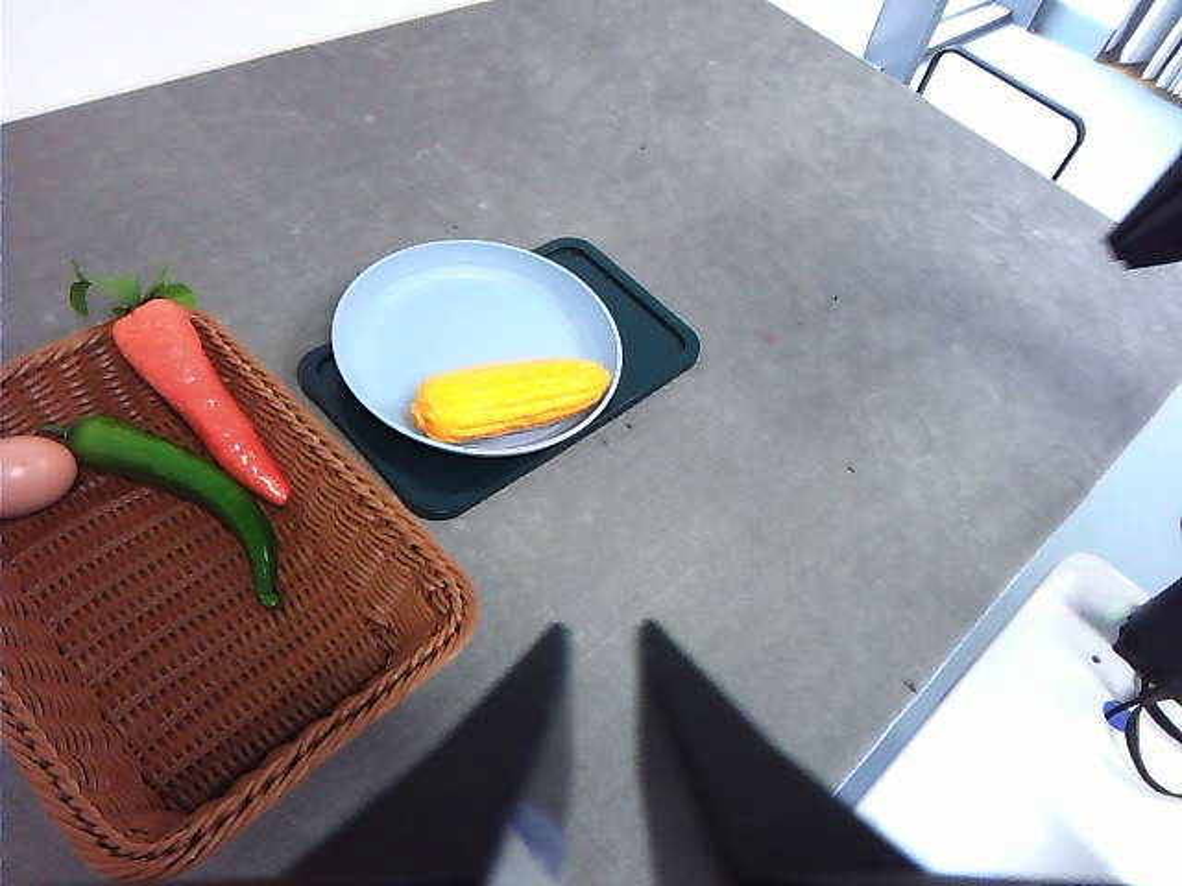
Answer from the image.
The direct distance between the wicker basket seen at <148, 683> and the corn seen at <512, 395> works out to 26 cm.
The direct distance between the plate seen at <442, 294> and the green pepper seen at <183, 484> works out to 25 cm.
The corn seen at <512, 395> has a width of 5 cm.
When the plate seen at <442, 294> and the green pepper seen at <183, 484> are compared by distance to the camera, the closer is the green pepper.
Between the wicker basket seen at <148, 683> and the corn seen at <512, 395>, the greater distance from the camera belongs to the corn.
